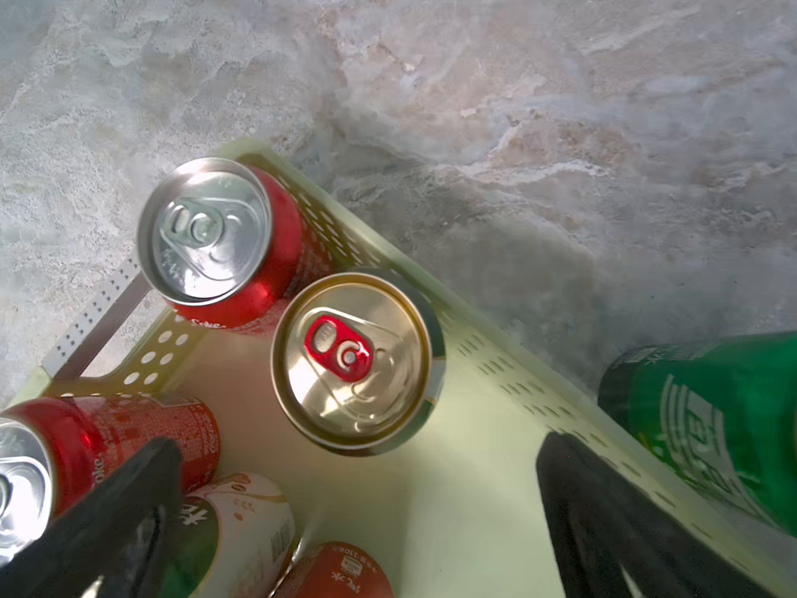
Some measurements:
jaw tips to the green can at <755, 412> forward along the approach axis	30 mm
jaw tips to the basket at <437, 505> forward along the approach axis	76 mm
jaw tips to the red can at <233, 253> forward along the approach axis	69 mm
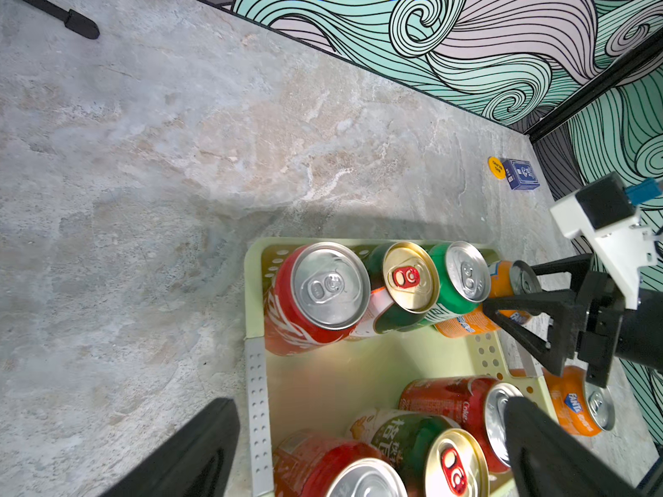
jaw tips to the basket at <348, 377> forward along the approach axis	134 mm
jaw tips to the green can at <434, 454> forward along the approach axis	39 mm
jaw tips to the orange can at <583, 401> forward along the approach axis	124 mm
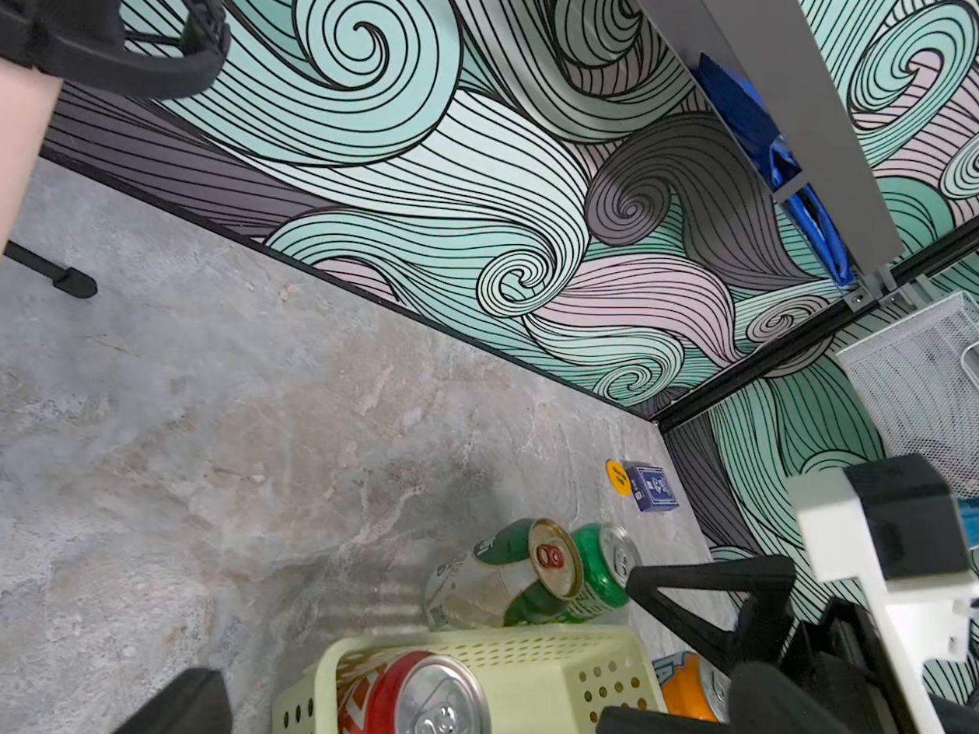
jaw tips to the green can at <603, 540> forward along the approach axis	257 mm
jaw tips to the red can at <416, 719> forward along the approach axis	85 mm
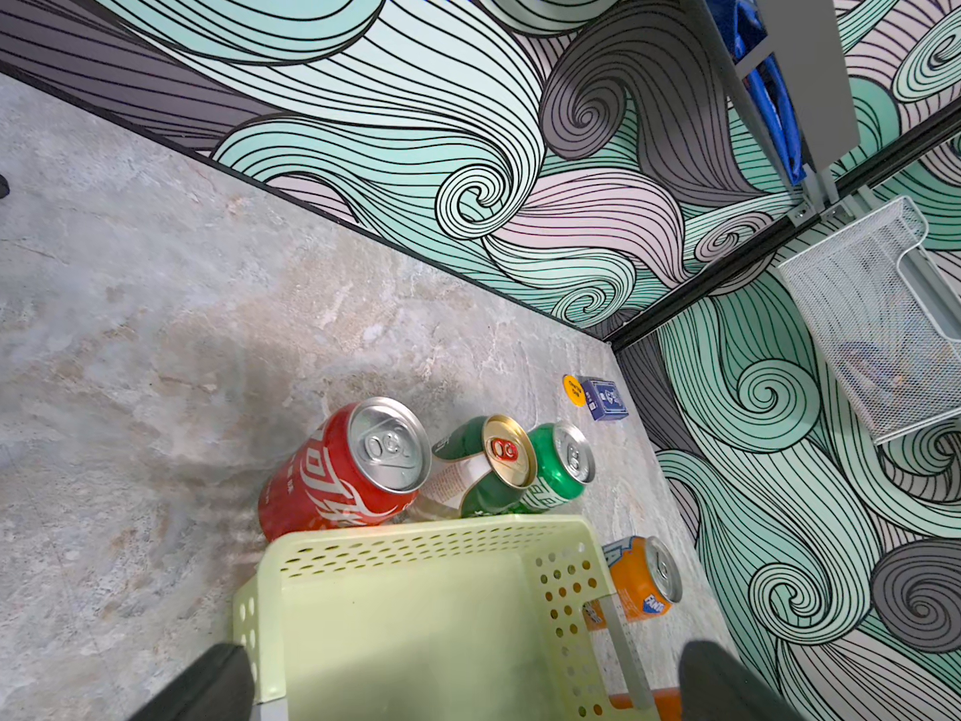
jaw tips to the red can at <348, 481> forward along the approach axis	128 mm
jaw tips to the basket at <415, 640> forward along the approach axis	161 mm
